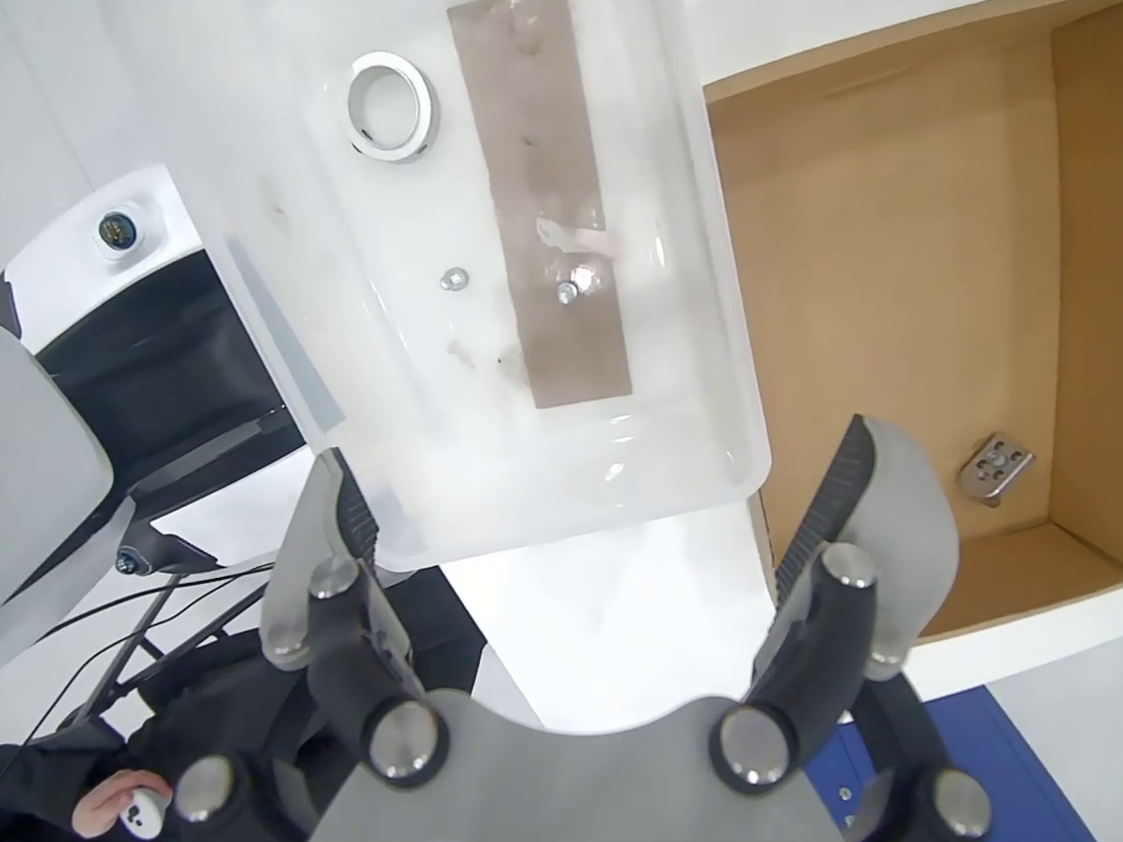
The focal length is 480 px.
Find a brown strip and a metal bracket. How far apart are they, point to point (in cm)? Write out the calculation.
Brown strip: at (538, 189), depth ≈ 25.3 cm
Metal bracket: at (994, 466), depth ≈ 29.0 cm
Difference in the image plane ≈ 31.8 cm
Depth difference = 29.0 - 25.3 = 3.7 cm
Straight-line distance = √(difference in the image plane² + depth difference²) = √(31.8² + 3.7²) = 32.0 cm
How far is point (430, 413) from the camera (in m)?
0.30
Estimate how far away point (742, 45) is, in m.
0.23
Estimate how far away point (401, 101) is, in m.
0.23
